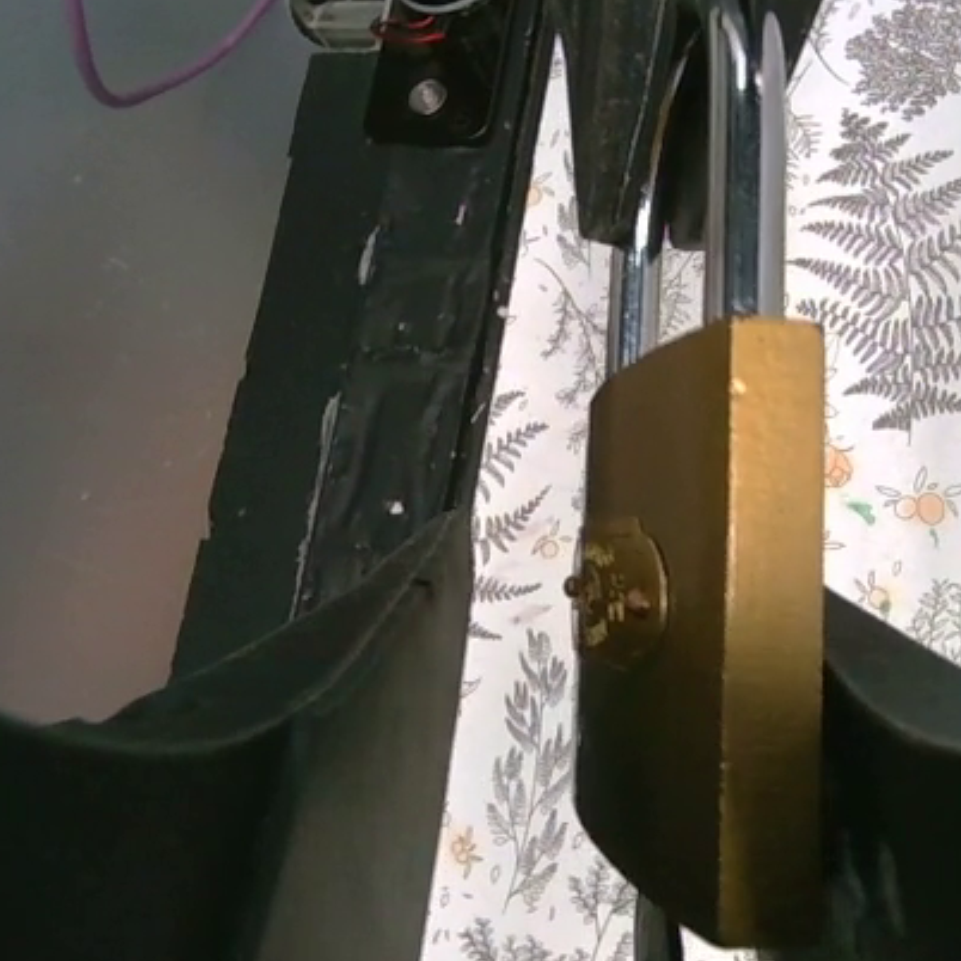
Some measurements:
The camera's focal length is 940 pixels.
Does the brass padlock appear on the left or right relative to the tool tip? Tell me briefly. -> Right, as far as I can tell.
